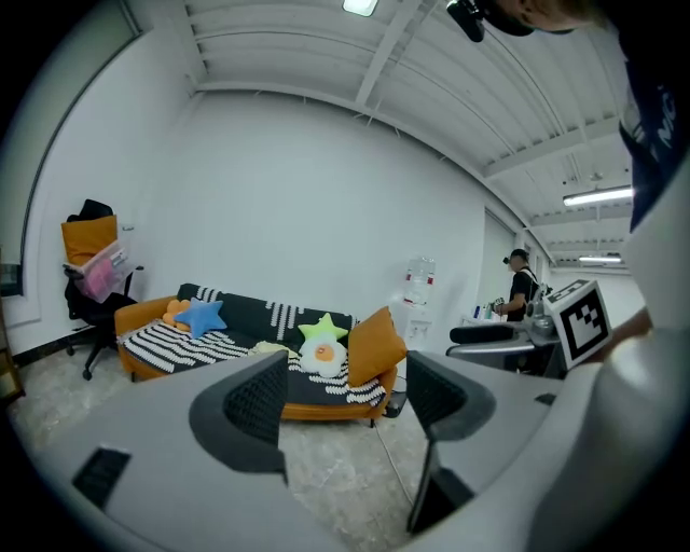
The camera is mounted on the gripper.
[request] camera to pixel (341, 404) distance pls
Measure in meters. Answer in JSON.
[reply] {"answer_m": 0.69}
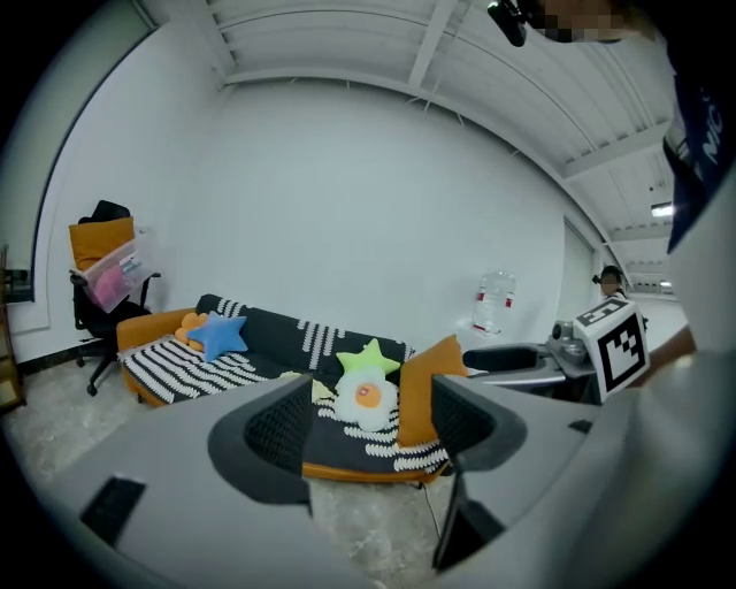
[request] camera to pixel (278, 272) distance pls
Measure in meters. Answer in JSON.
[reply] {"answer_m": 1.05}
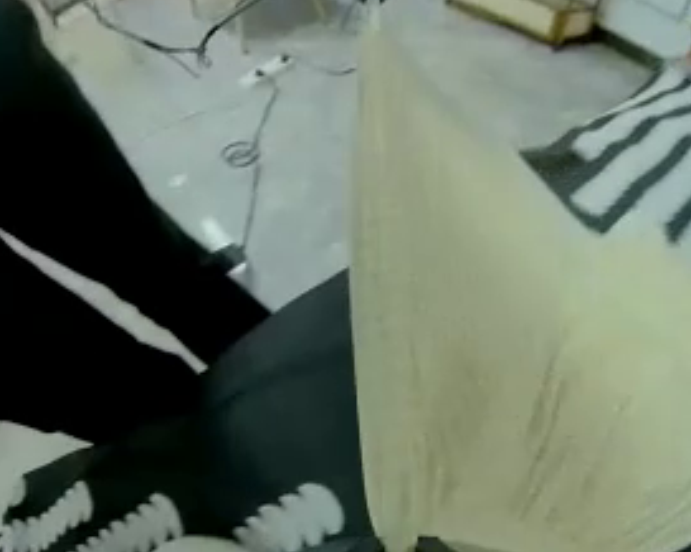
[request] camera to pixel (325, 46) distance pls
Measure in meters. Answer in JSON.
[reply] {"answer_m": 1.48}
